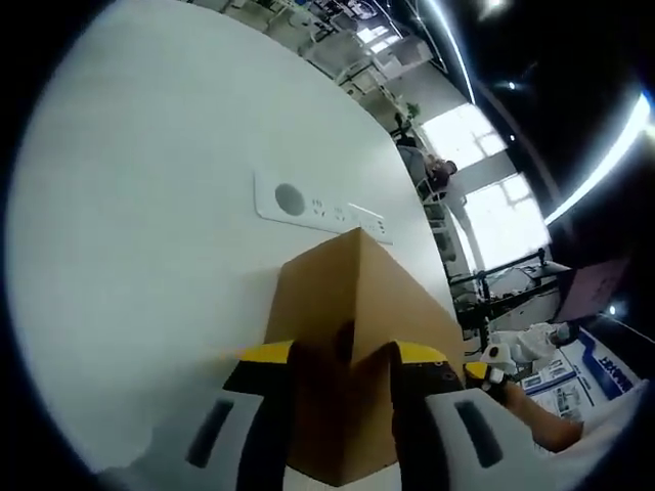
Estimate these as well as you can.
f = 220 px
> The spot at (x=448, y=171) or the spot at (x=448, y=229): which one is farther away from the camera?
spot at (x=448, y=171)
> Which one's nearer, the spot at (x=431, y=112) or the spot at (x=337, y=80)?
spot at (x=337, y=80)
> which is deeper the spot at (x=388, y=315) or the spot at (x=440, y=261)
spot at (x=440, y=261)
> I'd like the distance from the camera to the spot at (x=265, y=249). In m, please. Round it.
0.2
